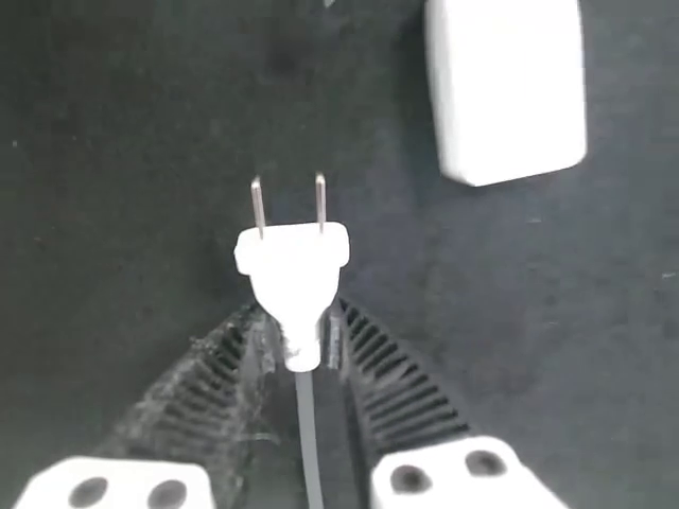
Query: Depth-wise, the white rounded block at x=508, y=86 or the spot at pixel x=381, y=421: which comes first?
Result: the spot at pixel x=381, y=421
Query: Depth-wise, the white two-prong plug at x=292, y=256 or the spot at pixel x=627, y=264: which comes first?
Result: the white two-prong plug at x=292, y=256
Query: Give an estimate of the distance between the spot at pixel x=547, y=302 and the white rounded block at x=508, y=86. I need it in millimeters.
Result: approximately 74 millimeters
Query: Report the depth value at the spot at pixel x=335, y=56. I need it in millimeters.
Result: approximately 122 millimeters
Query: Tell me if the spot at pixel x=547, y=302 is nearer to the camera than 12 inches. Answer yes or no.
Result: yes
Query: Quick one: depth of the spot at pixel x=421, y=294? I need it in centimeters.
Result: approximately 14.5 centimeters
